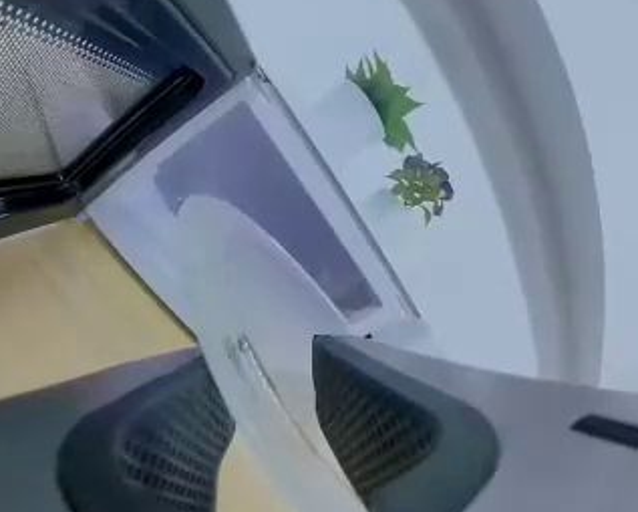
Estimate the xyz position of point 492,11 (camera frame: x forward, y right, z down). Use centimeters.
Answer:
(48.1, 39.0, -48.9)

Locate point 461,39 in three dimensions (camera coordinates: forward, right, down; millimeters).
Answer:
(538, 330, -451)

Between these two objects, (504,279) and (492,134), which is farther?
(504,279)

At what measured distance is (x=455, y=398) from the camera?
7.8 centimetres

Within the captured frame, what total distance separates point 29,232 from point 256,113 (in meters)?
0.242

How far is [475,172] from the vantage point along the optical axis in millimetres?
669

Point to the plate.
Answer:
[248, 307]

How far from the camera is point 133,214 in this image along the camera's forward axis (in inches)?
11.27

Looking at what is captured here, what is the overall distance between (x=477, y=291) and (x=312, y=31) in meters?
0.762

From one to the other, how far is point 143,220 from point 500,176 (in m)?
0.758

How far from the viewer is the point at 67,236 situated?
24.4cm

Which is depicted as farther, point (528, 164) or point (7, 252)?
point (528, 164)

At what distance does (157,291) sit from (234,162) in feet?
0.580

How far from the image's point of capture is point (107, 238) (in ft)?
0.968

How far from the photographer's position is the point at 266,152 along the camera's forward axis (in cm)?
27.4

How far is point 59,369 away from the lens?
0.191 metres

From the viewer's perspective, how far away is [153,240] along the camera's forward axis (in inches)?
11.99

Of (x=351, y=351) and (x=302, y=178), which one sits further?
(x=302, y=178)
